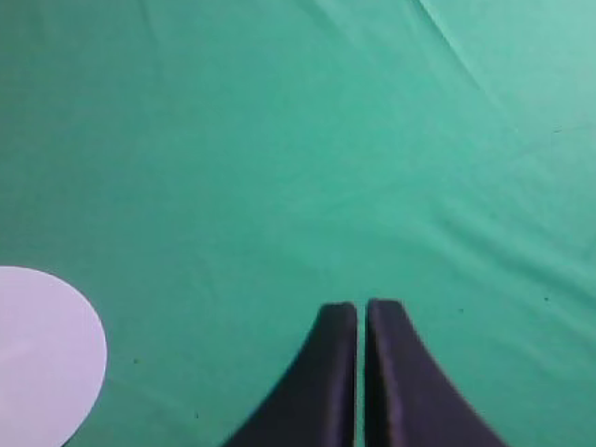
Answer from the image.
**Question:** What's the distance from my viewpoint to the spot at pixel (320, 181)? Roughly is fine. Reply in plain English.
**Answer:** Looking through the camera, the spot at pixel (320, 181) is about 18 in away.

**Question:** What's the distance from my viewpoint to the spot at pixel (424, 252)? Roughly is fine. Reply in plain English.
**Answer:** Looking through the camera, the spot at pixel (424, 252) is about 16 in away.

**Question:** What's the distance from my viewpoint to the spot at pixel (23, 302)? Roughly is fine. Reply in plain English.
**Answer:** Looking through the camera, the spot at pixel (23, 302) is about 15 in away.

